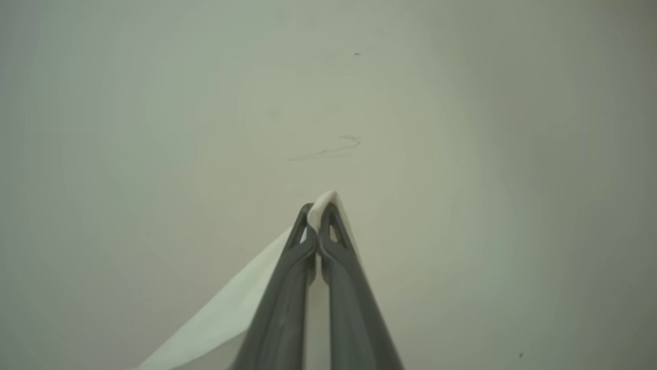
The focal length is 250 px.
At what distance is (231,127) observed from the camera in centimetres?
38.0

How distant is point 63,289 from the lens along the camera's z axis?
1.113 feet

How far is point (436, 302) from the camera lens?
372 millimetres
